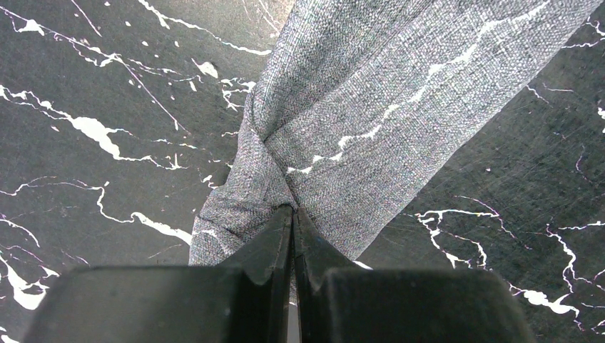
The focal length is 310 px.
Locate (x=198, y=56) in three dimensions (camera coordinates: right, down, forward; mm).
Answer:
(-45, -54, 140)

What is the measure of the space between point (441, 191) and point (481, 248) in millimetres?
42

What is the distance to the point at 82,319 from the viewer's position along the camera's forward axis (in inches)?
1.19

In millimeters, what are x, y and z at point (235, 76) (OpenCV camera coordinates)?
(-28, -45, 142)

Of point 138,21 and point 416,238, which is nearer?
point 138,21

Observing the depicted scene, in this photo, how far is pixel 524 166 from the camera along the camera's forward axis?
0.485ft

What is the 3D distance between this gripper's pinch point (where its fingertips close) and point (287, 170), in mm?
22

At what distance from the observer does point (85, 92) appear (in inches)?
5.87

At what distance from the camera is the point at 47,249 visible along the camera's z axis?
0.183 meters

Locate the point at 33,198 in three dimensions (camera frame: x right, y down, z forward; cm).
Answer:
(-14.9, 1.3, 17.2)

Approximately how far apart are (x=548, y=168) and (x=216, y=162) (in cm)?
16.4

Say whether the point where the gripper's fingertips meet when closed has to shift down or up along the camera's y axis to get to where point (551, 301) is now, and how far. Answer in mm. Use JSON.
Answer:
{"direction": "down", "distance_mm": 55}

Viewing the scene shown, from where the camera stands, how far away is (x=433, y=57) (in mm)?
116

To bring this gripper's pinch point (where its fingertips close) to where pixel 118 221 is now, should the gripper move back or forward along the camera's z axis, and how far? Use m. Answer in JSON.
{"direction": "forward", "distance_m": 0.024}

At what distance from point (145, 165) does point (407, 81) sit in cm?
13.2

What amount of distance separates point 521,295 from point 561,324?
0.033m

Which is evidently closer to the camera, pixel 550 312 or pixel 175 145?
pixel 175 145

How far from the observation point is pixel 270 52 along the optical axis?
0.138 meters

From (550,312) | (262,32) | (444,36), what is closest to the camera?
(444,36)

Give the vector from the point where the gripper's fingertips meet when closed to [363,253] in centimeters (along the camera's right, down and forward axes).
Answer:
(3.9, 2.6, 2.1)

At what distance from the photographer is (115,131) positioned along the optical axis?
0.509 ft

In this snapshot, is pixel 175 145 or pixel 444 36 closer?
pixel 444 36

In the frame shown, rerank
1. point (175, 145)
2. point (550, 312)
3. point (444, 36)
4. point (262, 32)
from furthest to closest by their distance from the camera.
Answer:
1. point (550, 312)
2. point (175, 145)
3. point (262, 32)
4. point (444, 36)

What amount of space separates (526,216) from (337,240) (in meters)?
0.100

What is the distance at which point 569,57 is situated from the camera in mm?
131

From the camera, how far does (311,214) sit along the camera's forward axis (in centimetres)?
14.4

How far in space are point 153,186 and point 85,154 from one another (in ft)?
0.126
